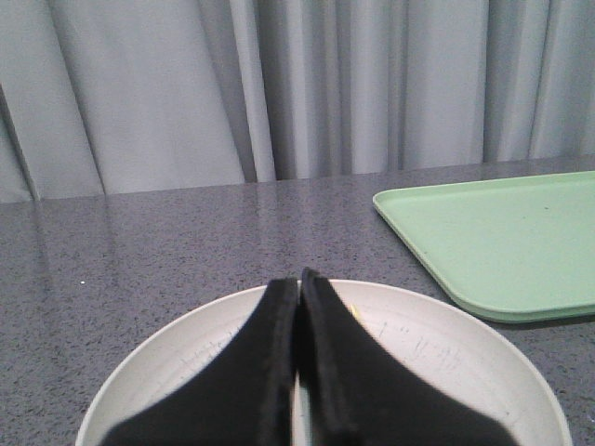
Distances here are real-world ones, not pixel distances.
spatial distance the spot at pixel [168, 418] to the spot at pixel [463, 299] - 262 mm
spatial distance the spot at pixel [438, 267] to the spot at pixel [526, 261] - 68 mm
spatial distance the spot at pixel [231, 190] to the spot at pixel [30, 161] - 268 mm
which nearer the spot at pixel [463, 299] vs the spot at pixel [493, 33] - the spot at pixel [463, 299]
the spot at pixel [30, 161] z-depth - 610 mm
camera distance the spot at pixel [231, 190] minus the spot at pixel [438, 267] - 256 mm
